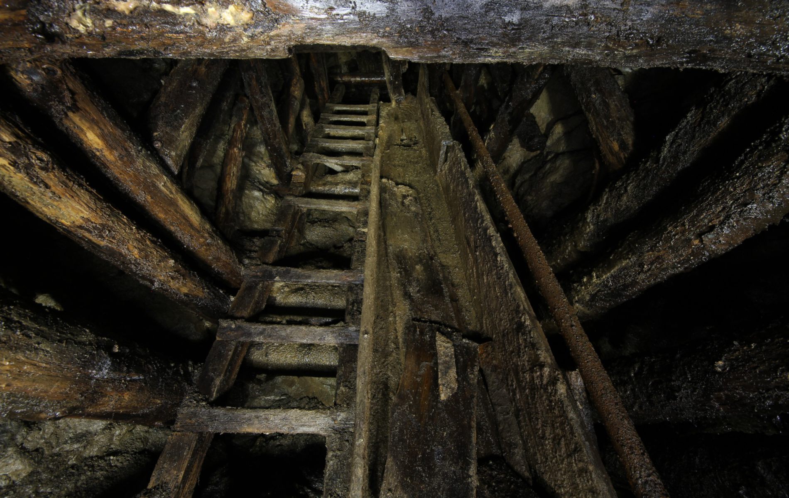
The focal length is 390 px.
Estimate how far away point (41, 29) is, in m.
0.727
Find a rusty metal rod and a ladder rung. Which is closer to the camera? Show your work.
Rusty metal rod: at (358, 78), depth ≈ 341.7 cm
Ladder rung: at (263, 421), depth ≈ 110.2 cm
Depths: 110.2 < 341.7
Answer: ladder rung
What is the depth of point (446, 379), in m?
1.051
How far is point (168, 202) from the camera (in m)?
1.260
